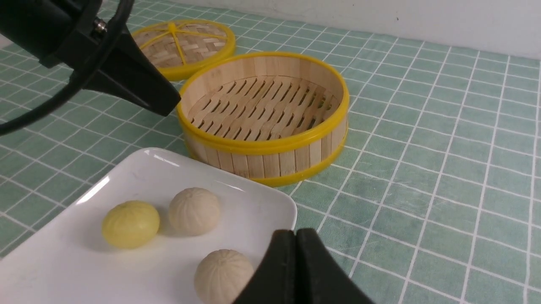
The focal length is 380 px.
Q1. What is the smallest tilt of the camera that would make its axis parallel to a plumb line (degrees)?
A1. approximately 51 degrees

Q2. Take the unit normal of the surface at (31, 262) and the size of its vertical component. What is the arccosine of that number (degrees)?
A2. approximately 35 degrees

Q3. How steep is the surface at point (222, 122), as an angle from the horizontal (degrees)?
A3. approximately 4 degrees

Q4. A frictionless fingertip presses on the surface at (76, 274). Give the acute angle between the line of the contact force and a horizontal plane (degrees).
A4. approximately 89 degrees

